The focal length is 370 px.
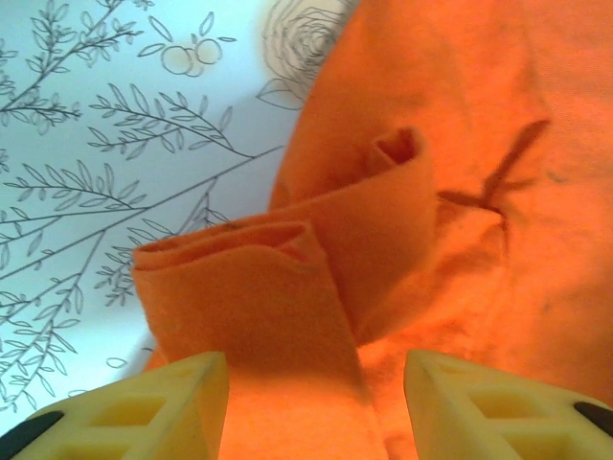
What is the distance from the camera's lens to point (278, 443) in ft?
0.363

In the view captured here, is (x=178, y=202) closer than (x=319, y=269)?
No

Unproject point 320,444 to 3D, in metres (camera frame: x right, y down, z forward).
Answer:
(0.003, 0.064, 0.111)

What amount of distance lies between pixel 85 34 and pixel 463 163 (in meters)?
0.131

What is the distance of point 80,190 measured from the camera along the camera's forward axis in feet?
0.390

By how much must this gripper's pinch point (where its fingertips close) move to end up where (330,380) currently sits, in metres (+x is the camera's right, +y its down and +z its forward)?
(0.004, 0.008, 0.011)

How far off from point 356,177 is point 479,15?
0.073 metres

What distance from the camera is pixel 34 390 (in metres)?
0.121

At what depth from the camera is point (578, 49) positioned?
137mm

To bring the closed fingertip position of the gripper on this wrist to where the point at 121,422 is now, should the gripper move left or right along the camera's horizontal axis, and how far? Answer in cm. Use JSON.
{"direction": "left", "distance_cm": 3.8}

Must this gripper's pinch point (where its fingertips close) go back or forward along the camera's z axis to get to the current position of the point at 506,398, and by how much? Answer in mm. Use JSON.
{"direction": "back", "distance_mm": 23}

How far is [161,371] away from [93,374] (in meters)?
0.063

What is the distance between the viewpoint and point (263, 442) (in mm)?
110

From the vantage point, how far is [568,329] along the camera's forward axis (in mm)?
144

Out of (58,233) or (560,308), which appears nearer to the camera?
(58,233)

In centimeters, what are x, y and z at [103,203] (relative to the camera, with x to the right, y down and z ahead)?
(-6.7, -0.9, 12.0)

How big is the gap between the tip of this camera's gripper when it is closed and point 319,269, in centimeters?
2.5

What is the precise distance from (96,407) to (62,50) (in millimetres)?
108

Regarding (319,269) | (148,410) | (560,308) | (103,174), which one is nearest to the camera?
(148,410)

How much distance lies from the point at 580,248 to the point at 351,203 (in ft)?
0.334

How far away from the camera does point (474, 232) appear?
0.131m

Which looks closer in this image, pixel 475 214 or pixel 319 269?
pixel 319 269

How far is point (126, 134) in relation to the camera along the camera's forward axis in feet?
0.392

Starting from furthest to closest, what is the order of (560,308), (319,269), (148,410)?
(560,308) > (319,269) > (148,410)

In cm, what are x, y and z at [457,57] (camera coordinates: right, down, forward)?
(5.1, -5.9, 12.7)

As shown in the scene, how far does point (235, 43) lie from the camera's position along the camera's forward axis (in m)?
0.122

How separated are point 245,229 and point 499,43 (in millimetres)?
112
